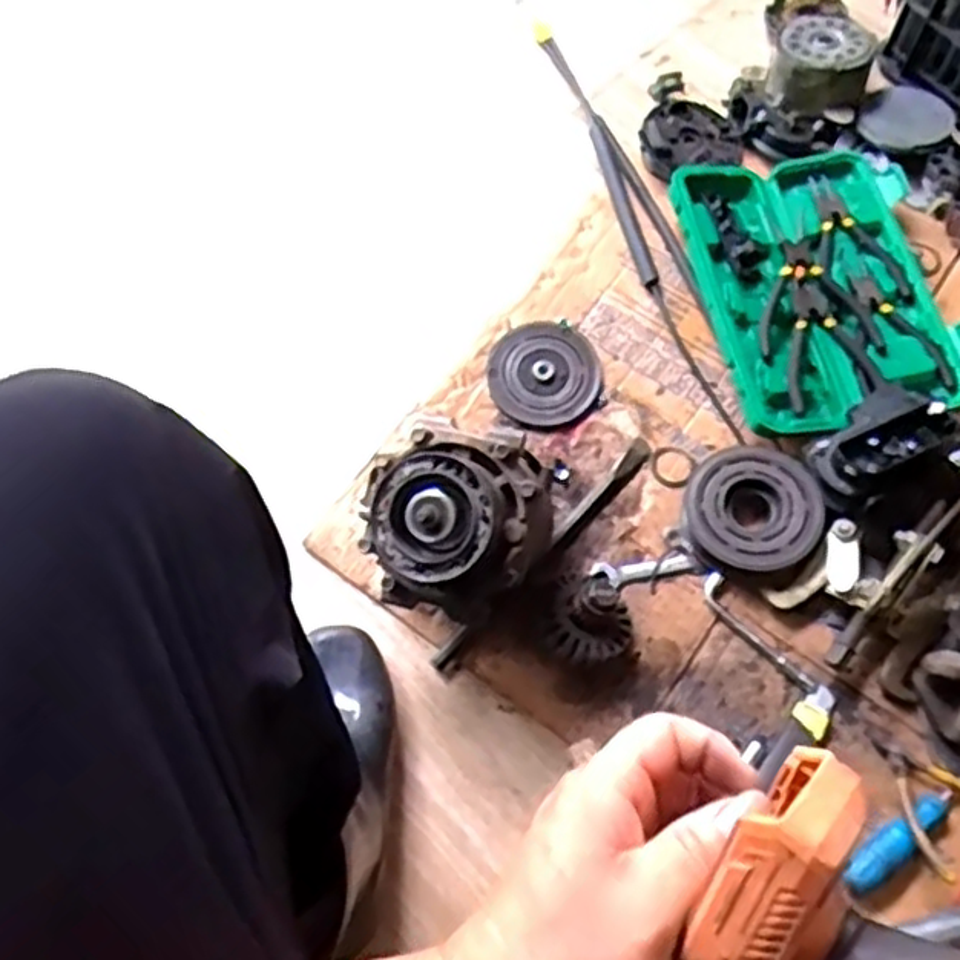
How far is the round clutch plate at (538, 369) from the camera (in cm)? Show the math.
Opposite edges: (486, 377), (603, 377)
Actual span: about 11.1 cm
Span in the image = 603 - 486 = 117 px
Focal length: about 920 px
Distance = focal length * actual span / span in the image = 920 * 11.1 / 117 = 87.3 cm
